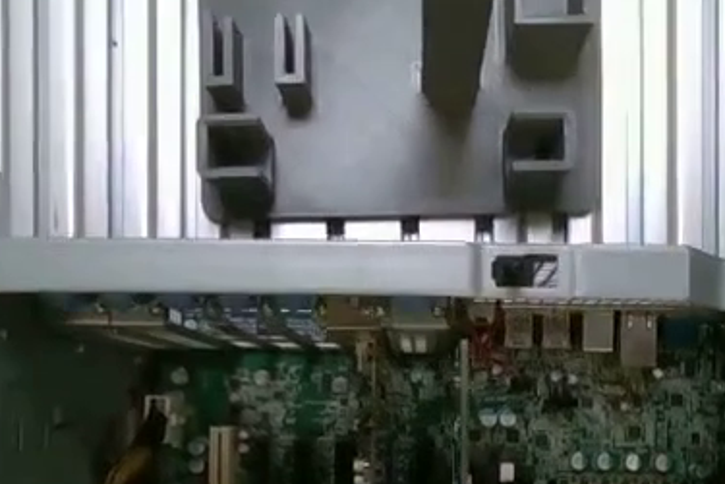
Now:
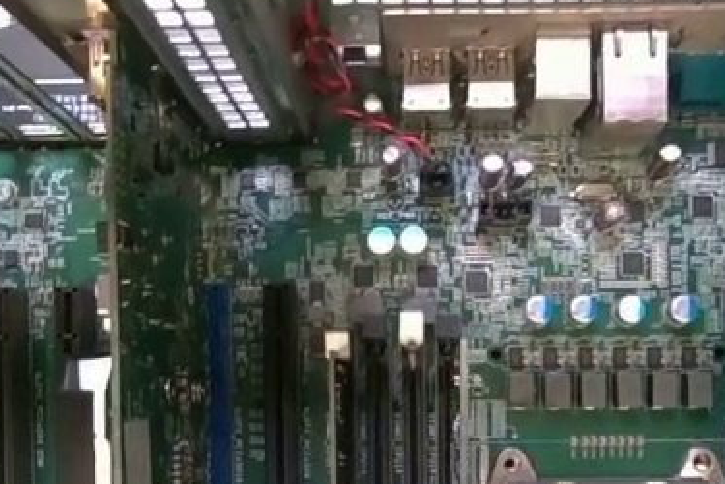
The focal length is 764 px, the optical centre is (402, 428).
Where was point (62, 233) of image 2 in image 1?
[295, 402]
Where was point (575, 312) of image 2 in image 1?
[599, 463]
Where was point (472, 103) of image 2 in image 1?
[544, 344]
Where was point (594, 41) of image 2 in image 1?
[616, 319]
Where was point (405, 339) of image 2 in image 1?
[502, 479]
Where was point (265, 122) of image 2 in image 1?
[425, 349]
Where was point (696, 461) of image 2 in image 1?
out of view
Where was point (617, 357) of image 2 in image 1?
out of view
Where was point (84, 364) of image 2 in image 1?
out of view
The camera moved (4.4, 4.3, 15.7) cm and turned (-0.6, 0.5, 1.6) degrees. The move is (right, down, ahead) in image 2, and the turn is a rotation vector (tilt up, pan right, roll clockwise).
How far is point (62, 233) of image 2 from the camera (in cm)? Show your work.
Match in image 1: (295, 402)
Lens distortion: small
With the camera's turn undone = (295, 402) rotated by (0.6, -0.5, -1.6) degrees = (287, 397)
Parallax in x = 287 - 62 = 225 px
Pixels from centre = 287 - 402 = -115 px
Depth = (focal length × move right - pixels from centre × move ahead) / parallax = (764 × 4.4 - (-115) × 15.7) / 225 = (3361.6 - (-1805.5)) / 225 = 5167.1 / 225 = 23.0 cm
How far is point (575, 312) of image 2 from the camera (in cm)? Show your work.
Match in image 1: (599, 463)
Lens distortion: small
With the camera's turn undone = (599, 463) rotated by (0.6, -0.5, -1.6) degrees = (593, 450)
Parallax in y = 450 - 312 = 138 px
Pixels from centre = 450 - 428 = 22 px
Depth = (focal length × move down - pixels from centre × move ahead) / parallax = (764 × 4.3 - 22 × 15.7) / 138 = (3285.2 - 345.4) / 138 = 2939.8 / 138 = 21.3 cm
